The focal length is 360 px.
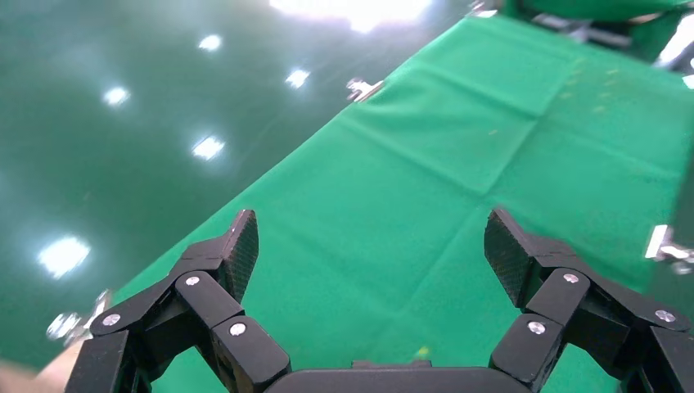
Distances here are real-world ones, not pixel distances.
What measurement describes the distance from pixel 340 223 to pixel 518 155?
0.33m

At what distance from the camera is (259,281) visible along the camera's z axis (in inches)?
17.23

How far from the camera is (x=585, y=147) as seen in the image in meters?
0.62

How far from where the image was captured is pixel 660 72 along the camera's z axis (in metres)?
0.76

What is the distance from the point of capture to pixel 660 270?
491 millimetres

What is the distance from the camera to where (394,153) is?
573mm

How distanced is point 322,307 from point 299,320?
31 mm

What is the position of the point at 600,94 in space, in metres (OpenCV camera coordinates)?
(0.505, -0.213, 0.706)

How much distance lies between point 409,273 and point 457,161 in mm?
220

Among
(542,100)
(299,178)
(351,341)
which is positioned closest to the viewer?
(351,341)

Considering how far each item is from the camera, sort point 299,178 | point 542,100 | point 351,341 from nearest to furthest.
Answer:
point 351,341
point 299,178
point 542,100

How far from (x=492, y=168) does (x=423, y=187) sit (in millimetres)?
129

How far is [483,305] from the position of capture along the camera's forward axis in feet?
1.46

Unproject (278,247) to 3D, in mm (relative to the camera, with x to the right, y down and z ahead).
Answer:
(-90, 61, 464)

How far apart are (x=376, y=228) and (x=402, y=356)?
16.6 cm

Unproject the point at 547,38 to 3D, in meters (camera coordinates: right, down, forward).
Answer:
(0.458, -0.375, 0.812)

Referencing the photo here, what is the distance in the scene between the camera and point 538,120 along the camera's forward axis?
650 mm

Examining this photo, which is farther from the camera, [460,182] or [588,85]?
[588,85]

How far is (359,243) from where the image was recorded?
0.48 metres

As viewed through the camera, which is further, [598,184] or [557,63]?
[557,63]

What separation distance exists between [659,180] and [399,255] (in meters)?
0.47

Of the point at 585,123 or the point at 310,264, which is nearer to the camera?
the point at 310,264

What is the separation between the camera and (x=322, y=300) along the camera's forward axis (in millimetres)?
431
